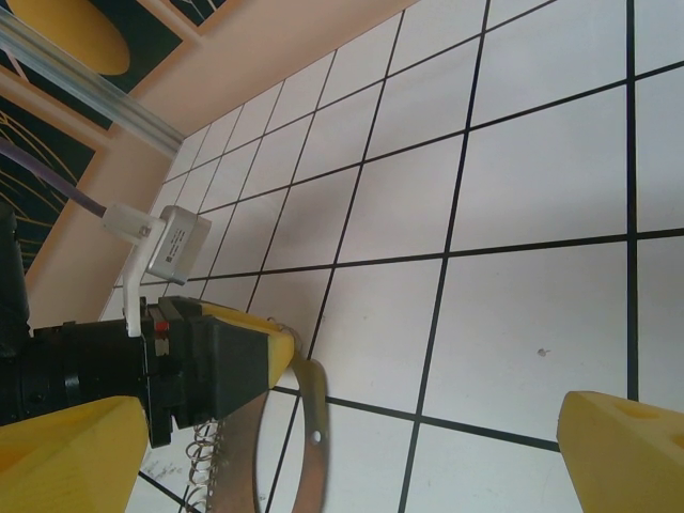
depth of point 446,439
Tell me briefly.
The camera sees point 446,439 at a depth of 8.5 inches.

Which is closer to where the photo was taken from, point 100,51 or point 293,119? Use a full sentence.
Point 100,51 and point 293,119 differ in depth, and the closer of them is point 293,119.

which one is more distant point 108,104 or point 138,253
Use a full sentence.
Of the pair point 108,104 and point 138,253, the one farther out is point 108,104.

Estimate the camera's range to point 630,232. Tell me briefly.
The depth at point 630,232 is 7.9 inches.

